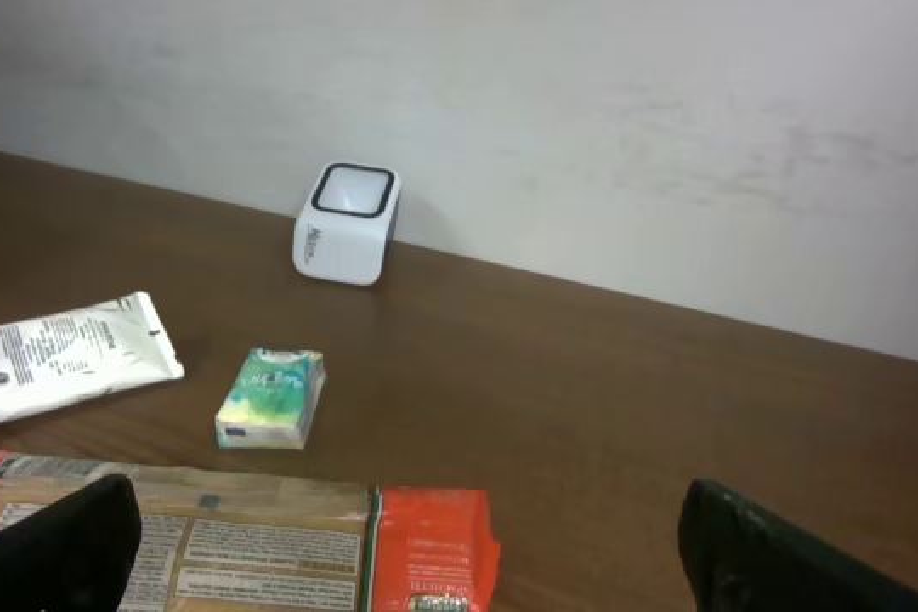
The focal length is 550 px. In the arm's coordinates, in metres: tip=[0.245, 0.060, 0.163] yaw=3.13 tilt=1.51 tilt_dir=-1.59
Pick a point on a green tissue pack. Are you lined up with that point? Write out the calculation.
Green tissue pack: pixel (269, 405)
Spot straight below the gripper: below the picture
Gap right in the picture ≈ -0.070 m
Gap up in the picture ≈ 0.198 m
Picture right, in the arm's axes = (cos(yaw), sin(yaw)) = (cos(3.13), sin(3.13)) = (-1.000, 0.012)
Picture up, in the arm's axes = (-sin(yaw), cos(yaw)) = (-0.012, -1.000)
Move = gap right × picture right + gap up × picture up = -0.070 × (-1.000, 0.012) + 0.198 × (-0.012, -1.000) = (0.068, -0.199) m
New position = tip + move = (0.245, 0.060) + (0.068, -0.199) = (0.313, -0.139) m
Distance to move = √(0.068² + (-0.199)²) = 0.210 m
Lined up (within 0.02 m)? 0.210 ≥ 0.02, so no
